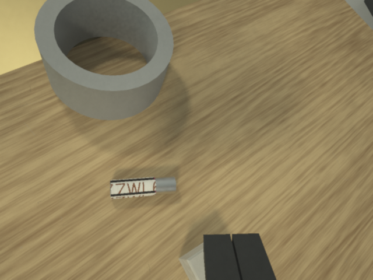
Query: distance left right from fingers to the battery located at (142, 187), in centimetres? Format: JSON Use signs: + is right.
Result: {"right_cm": -5.4}
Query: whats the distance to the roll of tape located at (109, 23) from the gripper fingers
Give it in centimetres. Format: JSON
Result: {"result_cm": 21.6}
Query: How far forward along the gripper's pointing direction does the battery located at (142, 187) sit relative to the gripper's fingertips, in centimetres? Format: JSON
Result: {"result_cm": 8.1}
